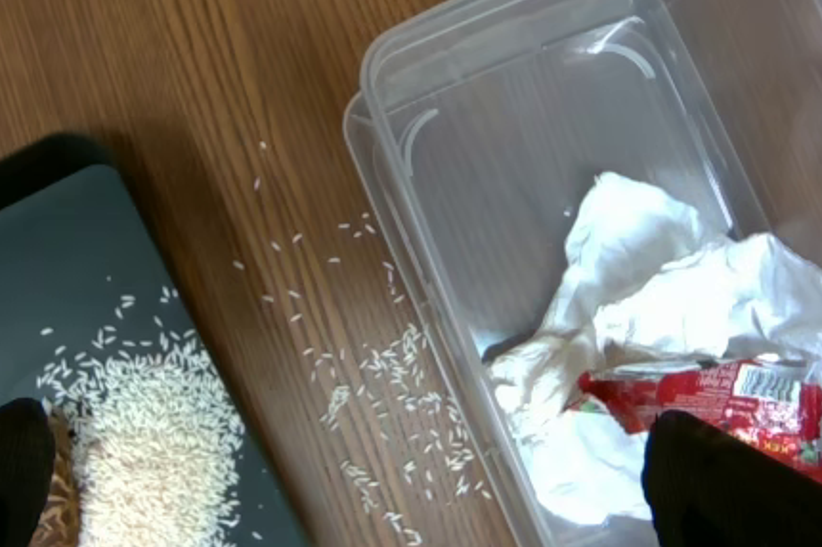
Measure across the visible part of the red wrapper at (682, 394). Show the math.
Real size ≈ 11.4 cm
Opposite edges: (599, 373), (819, 430)
Size in the image = √((819 - 599)² + (430 - 373)²) = 227 px
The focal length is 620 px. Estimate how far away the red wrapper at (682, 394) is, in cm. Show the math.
Depth = focal length · real size / size in the image = 620 · 11.4 / 227 = 31.1 cm
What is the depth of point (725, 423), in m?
0.30
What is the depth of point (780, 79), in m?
0.28
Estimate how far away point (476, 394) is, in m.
0.33
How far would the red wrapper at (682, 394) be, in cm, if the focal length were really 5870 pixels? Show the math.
Depth = focal length · real size / size in the image = 5870 · 11.4 / 227 = 294.8 cm
